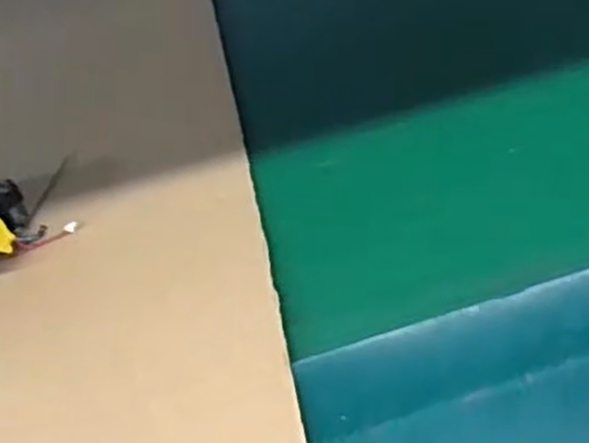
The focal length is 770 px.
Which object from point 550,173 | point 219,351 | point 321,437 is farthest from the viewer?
point 550,173

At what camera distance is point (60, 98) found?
52.6 centimetres

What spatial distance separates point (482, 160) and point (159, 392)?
8.81 inches

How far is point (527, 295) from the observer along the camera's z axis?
37.0 centimetres

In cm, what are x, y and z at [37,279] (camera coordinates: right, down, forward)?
(-13.4, 3.2, 45.4)

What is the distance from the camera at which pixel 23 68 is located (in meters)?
0.538

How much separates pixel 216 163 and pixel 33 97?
136 millimetres

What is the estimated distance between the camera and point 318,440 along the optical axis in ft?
1.190

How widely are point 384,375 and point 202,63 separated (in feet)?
0.777

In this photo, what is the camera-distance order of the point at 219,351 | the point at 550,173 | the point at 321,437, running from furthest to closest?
the point at 550,173 > the point at 219,351 > the point at 321,437

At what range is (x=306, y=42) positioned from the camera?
581 mm

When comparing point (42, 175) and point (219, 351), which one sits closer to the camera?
point (219, 351)

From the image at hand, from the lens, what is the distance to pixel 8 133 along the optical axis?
1.689 ft

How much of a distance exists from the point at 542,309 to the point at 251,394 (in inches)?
5.78

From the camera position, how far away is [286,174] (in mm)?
458

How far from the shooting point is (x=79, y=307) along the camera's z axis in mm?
441

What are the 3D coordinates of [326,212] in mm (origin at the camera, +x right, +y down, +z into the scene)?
(19, -5, 446)

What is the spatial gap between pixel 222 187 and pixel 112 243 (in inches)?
2.60

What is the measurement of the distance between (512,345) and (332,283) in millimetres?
108

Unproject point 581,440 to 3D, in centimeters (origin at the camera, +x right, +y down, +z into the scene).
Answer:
(12.9, 10.0, 33.2)

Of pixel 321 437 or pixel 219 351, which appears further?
pixel 219 351

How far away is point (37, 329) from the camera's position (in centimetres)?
43.9
